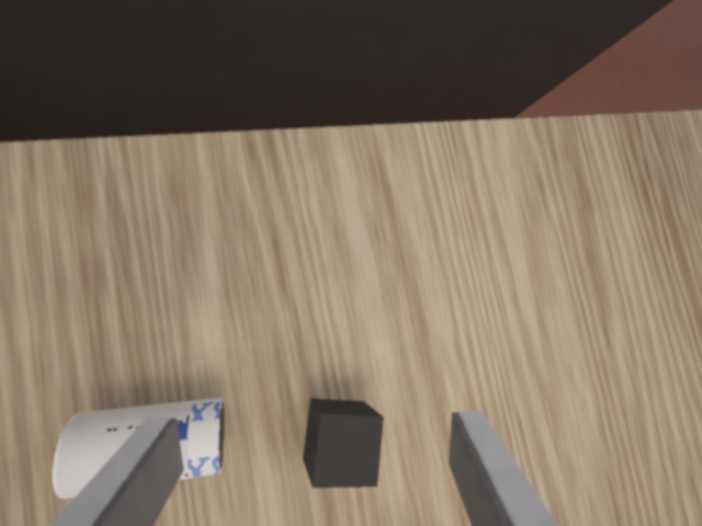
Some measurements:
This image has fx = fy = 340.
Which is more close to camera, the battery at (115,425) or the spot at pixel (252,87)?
The battery at (115,425).
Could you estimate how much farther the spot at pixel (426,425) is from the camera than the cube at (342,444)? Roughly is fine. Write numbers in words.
Forty-seven millimetres.
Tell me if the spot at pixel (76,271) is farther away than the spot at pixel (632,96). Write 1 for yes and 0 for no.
0
